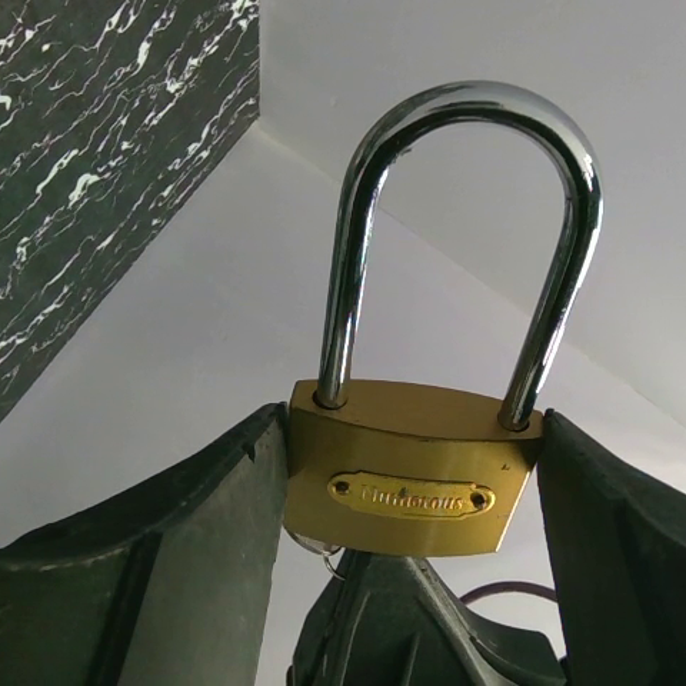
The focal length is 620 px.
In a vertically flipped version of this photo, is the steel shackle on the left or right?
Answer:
Right
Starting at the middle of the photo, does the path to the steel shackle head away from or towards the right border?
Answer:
Towards
